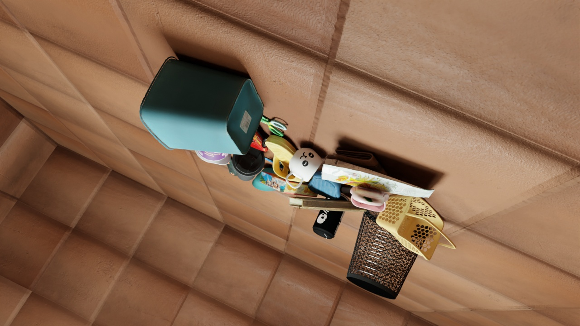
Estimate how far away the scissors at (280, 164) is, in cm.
140.1
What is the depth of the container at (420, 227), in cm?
115.2
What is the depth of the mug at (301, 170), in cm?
116.2
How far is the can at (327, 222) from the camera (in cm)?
141.2
